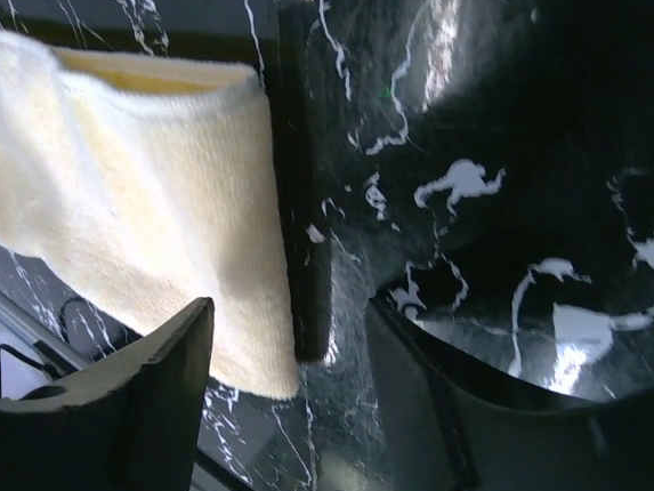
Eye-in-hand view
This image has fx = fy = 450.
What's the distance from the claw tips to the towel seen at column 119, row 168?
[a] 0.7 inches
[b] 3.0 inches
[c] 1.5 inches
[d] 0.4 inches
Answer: b
